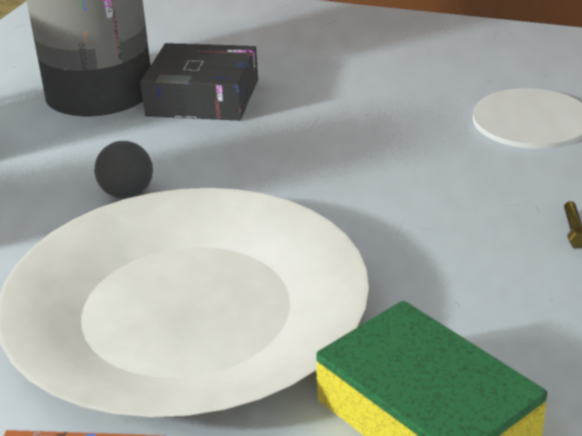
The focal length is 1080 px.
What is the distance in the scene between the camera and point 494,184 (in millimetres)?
738

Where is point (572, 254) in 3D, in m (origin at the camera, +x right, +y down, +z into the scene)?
(0.175, 0.023, 0.667)

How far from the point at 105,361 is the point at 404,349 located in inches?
6.59

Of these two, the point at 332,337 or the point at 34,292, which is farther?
the point at 34,292

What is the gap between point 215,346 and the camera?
60.2 cm

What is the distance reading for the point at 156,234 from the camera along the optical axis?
689 mm

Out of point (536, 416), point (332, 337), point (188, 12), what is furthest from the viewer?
point (188, 12)

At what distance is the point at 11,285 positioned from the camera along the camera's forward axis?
63.3cm

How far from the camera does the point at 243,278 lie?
2.147 feet

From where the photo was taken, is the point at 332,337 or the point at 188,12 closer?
the point at 332,337

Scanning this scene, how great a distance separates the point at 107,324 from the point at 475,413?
22.6 centimetres

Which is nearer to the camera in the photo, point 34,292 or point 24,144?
point 34,292

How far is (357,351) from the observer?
1.798 feet

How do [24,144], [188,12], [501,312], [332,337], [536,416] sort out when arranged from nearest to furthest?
[536,416] → [332,337] → [501,312] → [24,144] → [188,12]

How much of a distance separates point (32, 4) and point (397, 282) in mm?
363

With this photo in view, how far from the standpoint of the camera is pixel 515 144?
77.8 centimetres

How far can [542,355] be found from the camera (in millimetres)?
591

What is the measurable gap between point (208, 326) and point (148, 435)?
6.32 inches

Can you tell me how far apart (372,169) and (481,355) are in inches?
9.67

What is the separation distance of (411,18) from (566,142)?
0.833 ft

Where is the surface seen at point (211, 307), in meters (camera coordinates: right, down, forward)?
(-0.046, 0.053, 0.632)

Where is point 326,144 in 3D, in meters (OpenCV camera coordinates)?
(0.026, -0.055, 0.794)

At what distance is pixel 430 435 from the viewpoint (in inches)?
19.58
